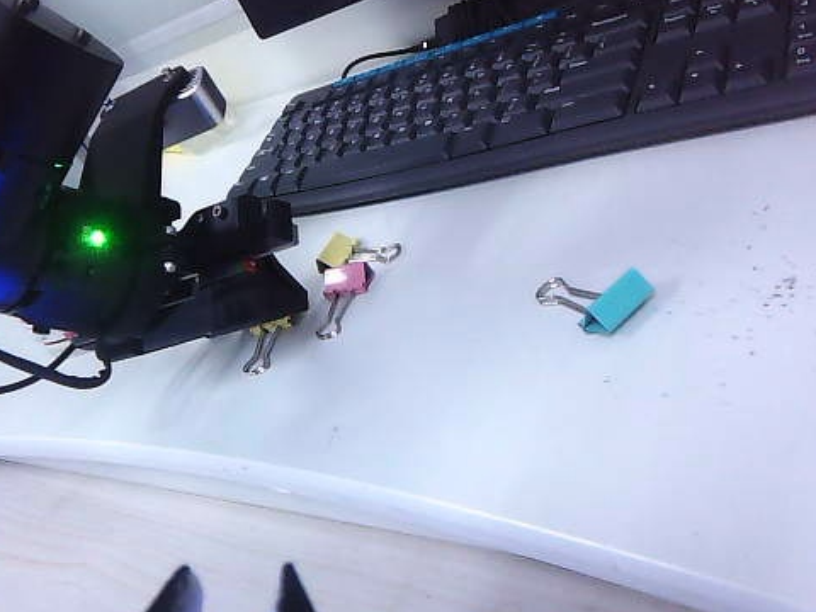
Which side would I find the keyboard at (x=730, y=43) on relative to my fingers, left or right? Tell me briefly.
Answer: Measured against the claw, the keyboard at (x=730, y=43) lies right.
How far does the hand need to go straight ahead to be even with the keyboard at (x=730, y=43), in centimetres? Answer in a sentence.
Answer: The forward distance from the fingertips along the gripper's pointing direction to the keyboard at (x=730, y=43) is 31.2 cm.
